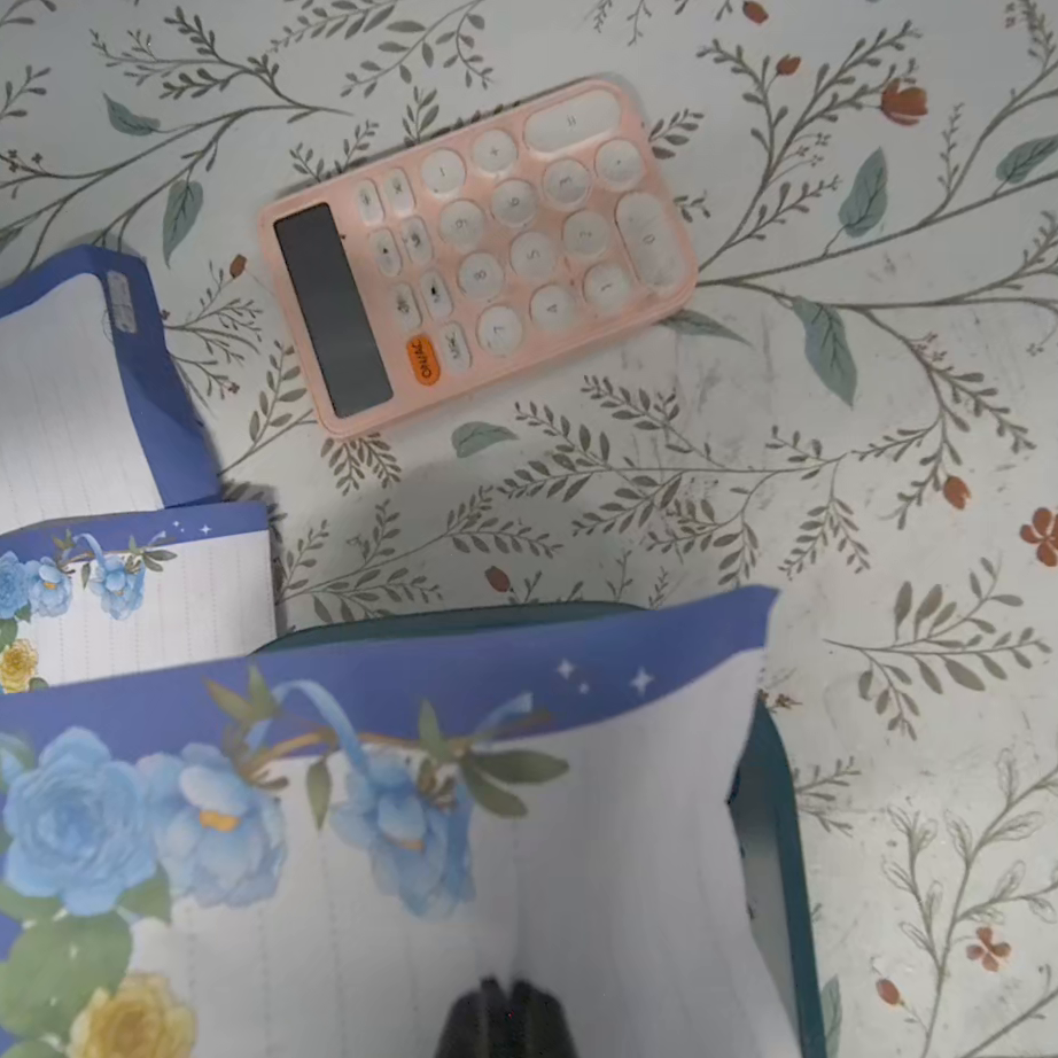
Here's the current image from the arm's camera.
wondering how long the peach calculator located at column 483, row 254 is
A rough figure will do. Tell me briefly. Maybe 139 mm.
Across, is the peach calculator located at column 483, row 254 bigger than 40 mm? yes
